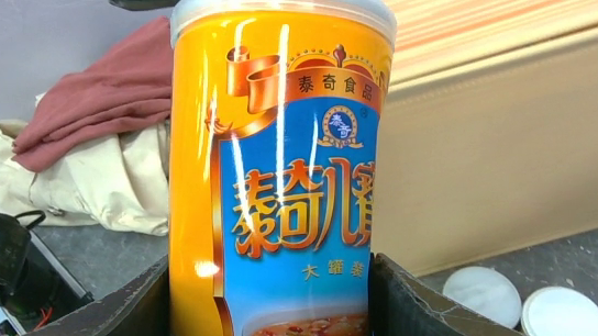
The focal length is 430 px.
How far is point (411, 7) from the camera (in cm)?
25.3
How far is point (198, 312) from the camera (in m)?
0.11
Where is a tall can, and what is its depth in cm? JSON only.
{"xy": [284, 49], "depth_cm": 9.6}
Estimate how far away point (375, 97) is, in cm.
10.7
